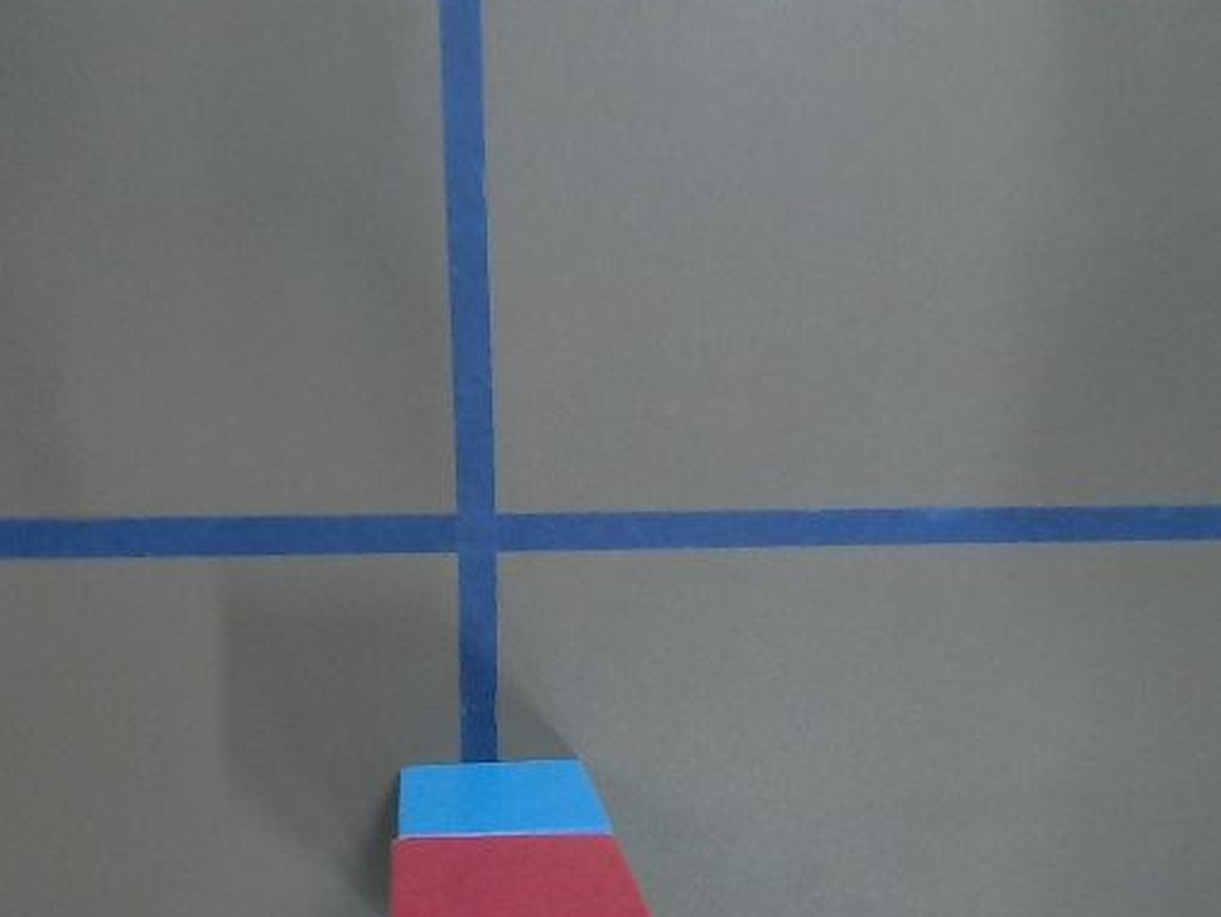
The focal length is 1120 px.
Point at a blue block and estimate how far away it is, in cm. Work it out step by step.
Position in the image: (462, 799)
Edges: (401, 800), (596, 797)
Size in pixels = √((596 - 401)² + (800 - 797)²) = 195 px
Real size ≈ 4.7 cm
Distance from the camera = focal length × real size / size in pixels = 1120 × 4.7 / 195 = 27.0 cm
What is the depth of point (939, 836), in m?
0.322
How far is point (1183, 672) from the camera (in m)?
0.327
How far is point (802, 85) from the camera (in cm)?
28.6
